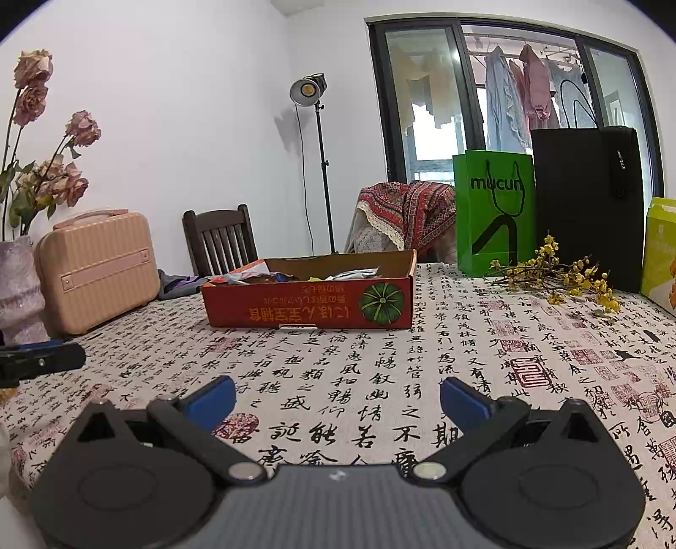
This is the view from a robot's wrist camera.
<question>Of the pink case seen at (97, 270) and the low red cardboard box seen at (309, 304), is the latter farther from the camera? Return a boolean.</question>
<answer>False</answer>
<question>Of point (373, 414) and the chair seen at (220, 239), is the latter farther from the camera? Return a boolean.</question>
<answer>True</answer>
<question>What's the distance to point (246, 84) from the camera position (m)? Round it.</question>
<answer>1.35 m.</answer>
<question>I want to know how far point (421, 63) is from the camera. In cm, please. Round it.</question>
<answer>175 cm.</answer>
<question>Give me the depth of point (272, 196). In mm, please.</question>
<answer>1713 mm.</answer>
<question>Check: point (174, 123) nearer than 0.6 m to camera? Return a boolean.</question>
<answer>False</answer>
